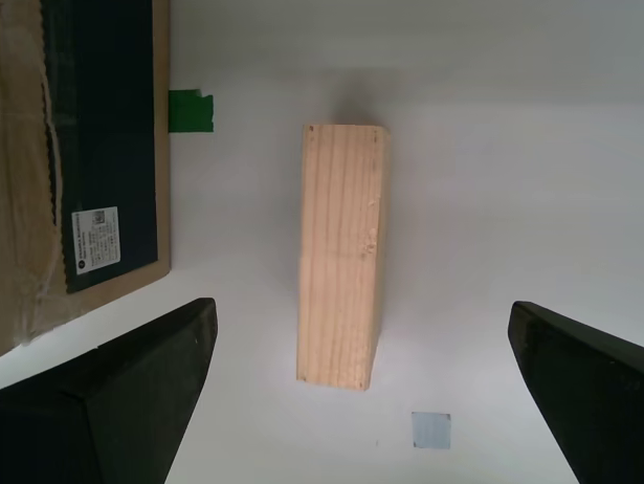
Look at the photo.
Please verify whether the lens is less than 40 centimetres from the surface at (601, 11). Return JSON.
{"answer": true}
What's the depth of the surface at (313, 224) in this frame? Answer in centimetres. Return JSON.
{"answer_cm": 18.9}
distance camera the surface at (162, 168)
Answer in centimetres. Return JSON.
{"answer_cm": 25.3}
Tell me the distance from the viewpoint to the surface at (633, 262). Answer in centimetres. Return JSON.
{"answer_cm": 21.2}
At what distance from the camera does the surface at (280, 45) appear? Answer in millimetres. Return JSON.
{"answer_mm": 227}
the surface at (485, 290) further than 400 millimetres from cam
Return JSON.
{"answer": false}
